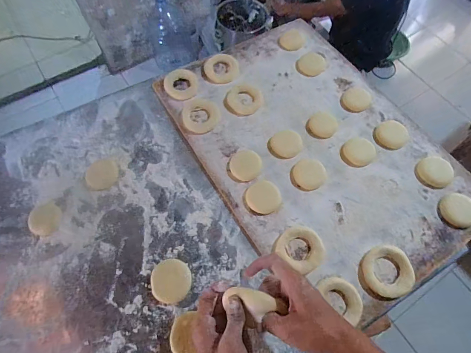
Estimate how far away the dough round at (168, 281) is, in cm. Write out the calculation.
Edges: (171, 258), (171, 304)
Physical span ≈ 7.5 cm
Apparent span = 304 − 258 = 46 px
Focal length ≈ 290 px
Distance from the camera = focal length × physical span / apparent span = 290 × 7.5 / 46 = 47.3 cm
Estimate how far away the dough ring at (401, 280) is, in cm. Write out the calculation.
Edges: (358, 273), (415, 274)
Physical span ≈ 9.0 cm
Apparent span = √((415 − 358)² + (274 − 273)²) = 57 px
Distance from the camera = focal length × physical span / apparent span = 290 × 9.0 / 57 = 45.8 cm
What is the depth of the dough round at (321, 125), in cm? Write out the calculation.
Edges: (305, 125), (338, 125)
Physical span ≈ 6.6 cm
Apparent span = 338 − 305 = 33 px
Distance from the camera = focal length × physical span / apparent span = 290 × 6.6 / 33 = 58.0 cm
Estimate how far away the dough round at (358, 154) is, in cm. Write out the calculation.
Edges: (340, 152), (376, 153)
Physical span ≈ 7.1 cm
Apparent span = √((376 − 340)² + (153 − 152)²) = 36 px
Distance from the camera = focal length × physical span / apparent span = 290 × 7.1 / 36 = 57.2 cm
